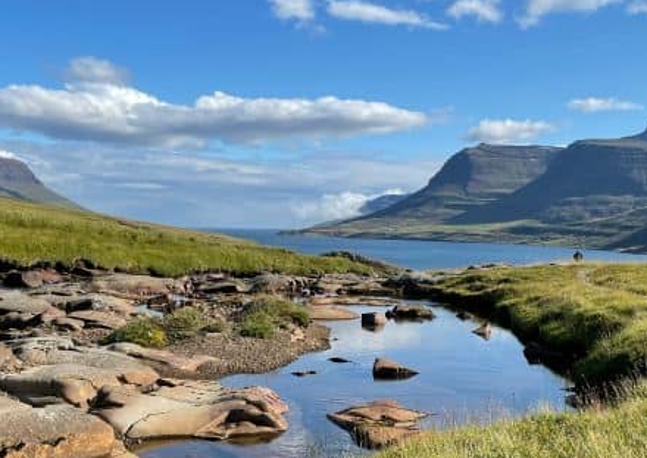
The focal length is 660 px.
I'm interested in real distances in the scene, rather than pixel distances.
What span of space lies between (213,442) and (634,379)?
16.8 meters

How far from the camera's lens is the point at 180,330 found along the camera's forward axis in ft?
133

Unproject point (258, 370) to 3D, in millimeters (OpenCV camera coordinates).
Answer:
(-3403, 7495, 34502)

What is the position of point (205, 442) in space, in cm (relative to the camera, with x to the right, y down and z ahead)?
(-407, 741, 2256)

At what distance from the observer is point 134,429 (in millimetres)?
22544

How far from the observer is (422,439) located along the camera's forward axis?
18962 mm

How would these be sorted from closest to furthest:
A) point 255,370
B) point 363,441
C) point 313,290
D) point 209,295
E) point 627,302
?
point 363,441
point 255,370
point 627,302
point 209,295
point 313,290

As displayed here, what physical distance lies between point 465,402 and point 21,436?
18.1 meters

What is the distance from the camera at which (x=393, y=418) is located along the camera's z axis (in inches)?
988

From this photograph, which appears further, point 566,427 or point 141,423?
point 141,423

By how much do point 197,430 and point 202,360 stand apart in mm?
11129

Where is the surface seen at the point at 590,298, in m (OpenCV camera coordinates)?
(19.78, 5.17, 47.52)

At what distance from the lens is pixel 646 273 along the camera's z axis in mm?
63630

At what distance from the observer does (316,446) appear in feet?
72.2

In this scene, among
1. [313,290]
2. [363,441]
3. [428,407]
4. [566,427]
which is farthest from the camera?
[313,290]

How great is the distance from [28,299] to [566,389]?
36.3m

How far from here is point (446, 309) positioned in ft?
219

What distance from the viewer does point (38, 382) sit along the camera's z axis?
2458 cm

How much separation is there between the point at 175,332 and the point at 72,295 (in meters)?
16.9

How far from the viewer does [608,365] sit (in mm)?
29886

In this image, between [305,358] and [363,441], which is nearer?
[363,441]

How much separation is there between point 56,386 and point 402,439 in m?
12.8

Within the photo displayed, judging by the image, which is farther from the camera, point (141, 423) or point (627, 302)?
point (627, 302)
